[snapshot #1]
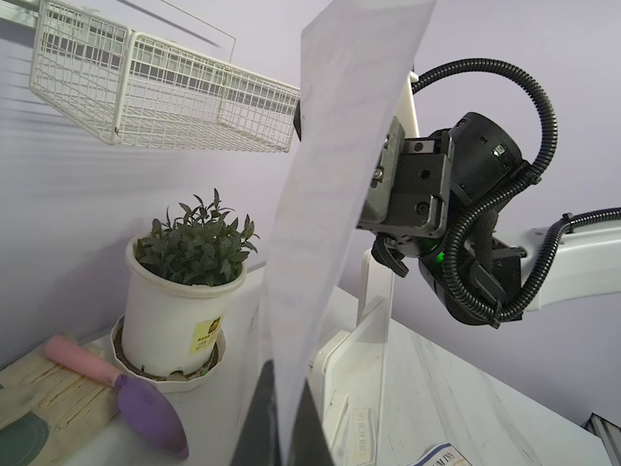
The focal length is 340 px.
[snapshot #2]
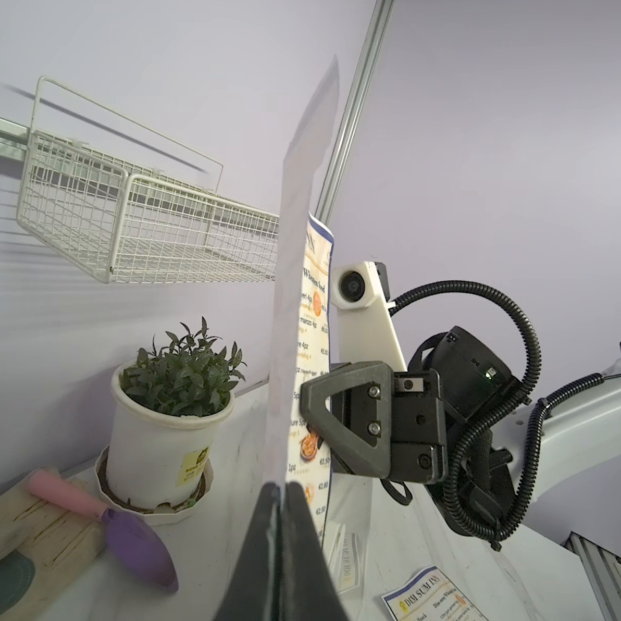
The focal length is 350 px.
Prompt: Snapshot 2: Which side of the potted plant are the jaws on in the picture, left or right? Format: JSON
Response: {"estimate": "right"}

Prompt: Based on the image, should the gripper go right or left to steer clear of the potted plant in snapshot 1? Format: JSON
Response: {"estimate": "right"}

